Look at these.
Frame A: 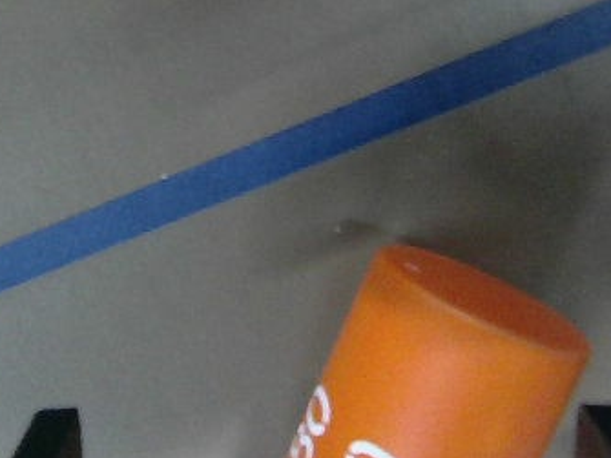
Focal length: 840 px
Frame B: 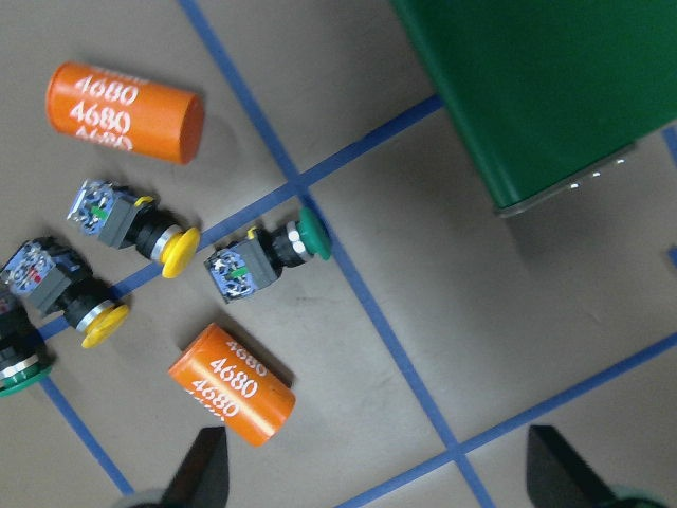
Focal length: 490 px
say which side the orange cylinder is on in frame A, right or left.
right

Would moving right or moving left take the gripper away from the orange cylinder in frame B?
right

